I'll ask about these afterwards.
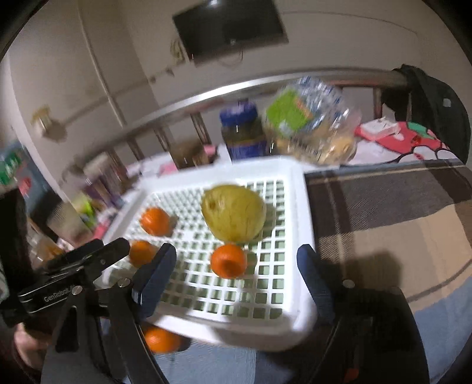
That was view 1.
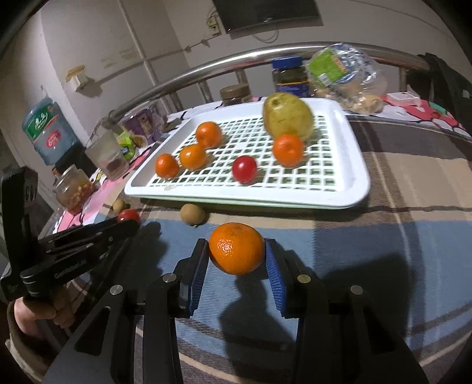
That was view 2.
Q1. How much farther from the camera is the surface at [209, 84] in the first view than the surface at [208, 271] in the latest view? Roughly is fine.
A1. 115 centimetres

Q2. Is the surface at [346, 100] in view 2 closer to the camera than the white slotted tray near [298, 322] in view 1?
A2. No

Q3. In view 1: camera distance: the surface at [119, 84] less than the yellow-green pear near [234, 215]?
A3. No

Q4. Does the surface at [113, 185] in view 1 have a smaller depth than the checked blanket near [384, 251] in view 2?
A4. No

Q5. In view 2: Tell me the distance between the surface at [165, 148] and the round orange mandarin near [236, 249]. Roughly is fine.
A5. 28 centimetres

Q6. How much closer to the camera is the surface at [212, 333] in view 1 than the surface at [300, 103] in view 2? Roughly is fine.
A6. 7 centimetres

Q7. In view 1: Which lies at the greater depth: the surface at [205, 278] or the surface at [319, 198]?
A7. The surface at [319, 198]

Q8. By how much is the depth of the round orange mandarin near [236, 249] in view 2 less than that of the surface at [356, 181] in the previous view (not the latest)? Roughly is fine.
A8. 13 centimetres

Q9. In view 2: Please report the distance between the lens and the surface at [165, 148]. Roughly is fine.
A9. 32 centimetres

